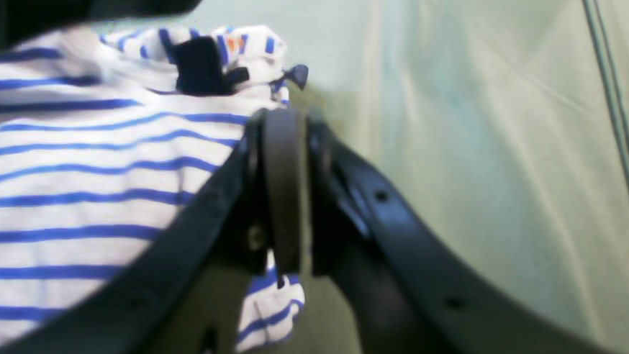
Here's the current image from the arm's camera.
**Question:** What depth does the camera see the point at (545, 237) at?
**Answer:** 20.3 centimeters

**Question:** Camera-to-point at (538, 138) range?
**Answer:** 23.1 centimeters

**Question:** If you measured from the camera, would the point at (461, 228) or the point at (306, 21) be closer?
**Answer:** the point at (461, 228)

**Question:** How much farther than the point at (340, 155) is the point at (466, 127) from the camera?
**Answer:** 14.7 centimeters

**Question:** What is the depth value of the point at (538, 183)?
**Answer:** 21.7 centimeters

